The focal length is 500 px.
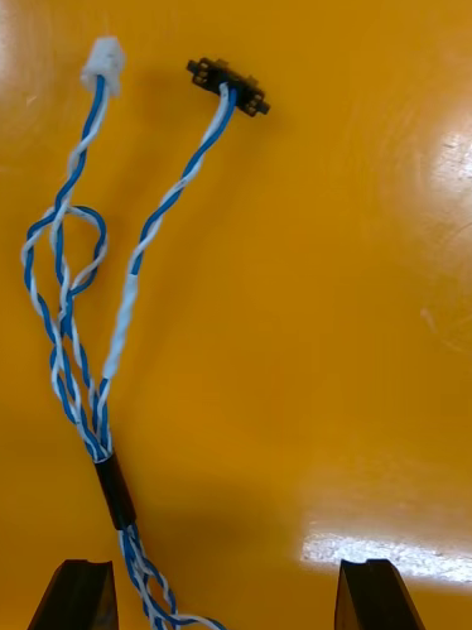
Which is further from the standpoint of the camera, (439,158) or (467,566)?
(467,566)

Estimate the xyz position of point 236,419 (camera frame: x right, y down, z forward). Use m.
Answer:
(0.000, 0.025, 0.118)

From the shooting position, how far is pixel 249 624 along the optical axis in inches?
5.34

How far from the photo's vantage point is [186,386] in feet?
0.377

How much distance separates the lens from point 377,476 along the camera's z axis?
12.6 cm

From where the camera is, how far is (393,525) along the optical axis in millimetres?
130

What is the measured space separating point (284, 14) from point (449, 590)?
15.1 centimetres

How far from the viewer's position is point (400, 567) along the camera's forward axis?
135 millimetres

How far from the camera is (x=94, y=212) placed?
0.097 m

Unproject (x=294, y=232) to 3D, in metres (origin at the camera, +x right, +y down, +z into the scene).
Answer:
(0.013, -0.017, 0.108)

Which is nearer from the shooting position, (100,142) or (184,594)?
(100,142)

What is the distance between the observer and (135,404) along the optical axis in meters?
0.115

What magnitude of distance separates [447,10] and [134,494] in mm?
125

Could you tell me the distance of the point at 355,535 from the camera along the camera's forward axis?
0.130m

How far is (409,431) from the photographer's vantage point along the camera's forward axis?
0.123m

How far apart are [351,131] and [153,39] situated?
0.043 metres

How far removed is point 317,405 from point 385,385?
0.056 ft

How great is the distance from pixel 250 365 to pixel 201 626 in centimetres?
7.8

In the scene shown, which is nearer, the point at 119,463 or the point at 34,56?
the point at 34,56

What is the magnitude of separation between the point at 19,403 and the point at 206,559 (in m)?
0.063

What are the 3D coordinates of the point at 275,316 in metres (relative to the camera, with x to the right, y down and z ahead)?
(0.009, 0.000, 0.112)
